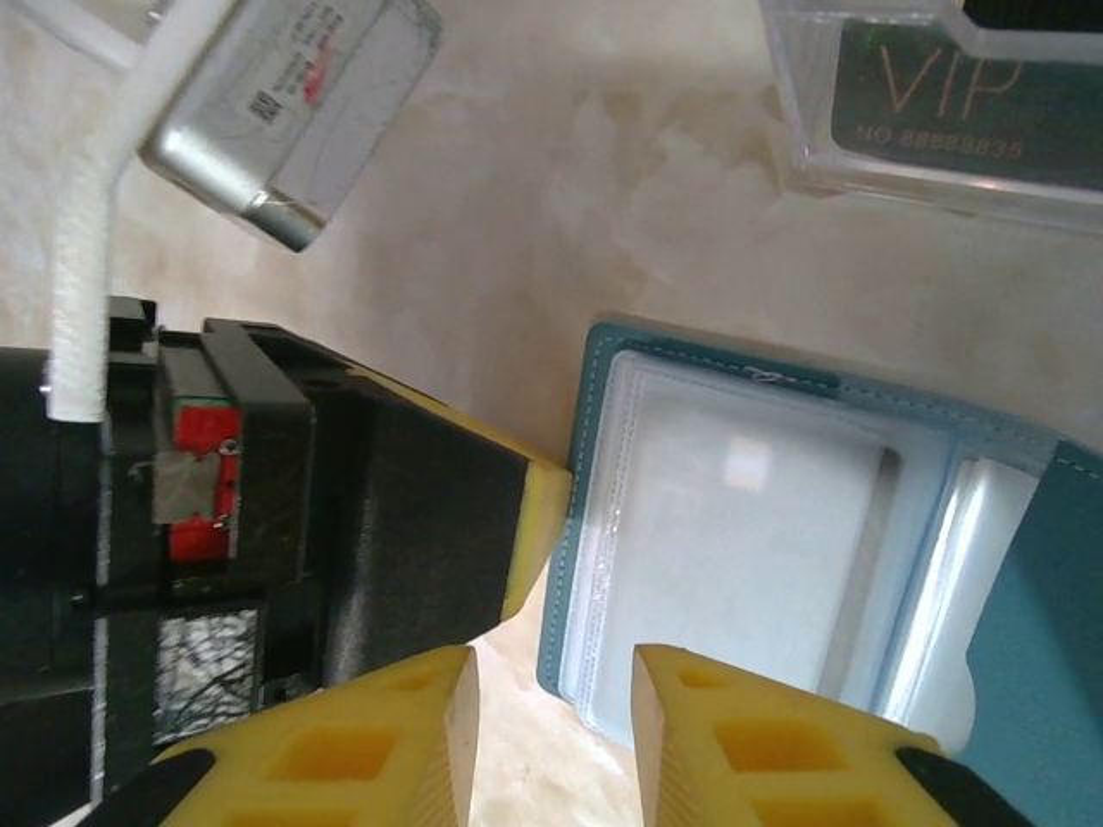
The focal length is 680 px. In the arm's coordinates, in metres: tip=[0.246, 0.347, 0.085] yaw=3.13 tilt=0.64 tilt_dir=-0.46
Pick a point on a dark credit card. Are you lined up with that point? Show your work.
Dark credit card: at (978, 136)
Spot straight below the gripper: (720, 538)
Error right in the picture: about 0.040 m
Error up in the picture: about 0.078 m
Picture right, in the arm's axes = (cos(yaw), sin(yaw)) = (cos(3.13), sin(3.13)) = (-1.000, 0.012)
Picture up, in the arm's axes = (-sin(yaw), cos(yaw)) = (-0.012, -1.000)
Move = error right * picture right + error up * picture up = 0.040 * (-1.000, 0.012) + 0.078 * (-0.012, -1.000) = (-0.041, -0.078) m
New position = tip + move = (0.246, 0.347) + (-0.041, -0.078) = (0.205, 0.269) m
Distance to move = sqrt((-0.041)^2 + (-0.078)^2) = 0.088 m
Lined up (within 0.02 m)? 0.088 >= 0.02, so no
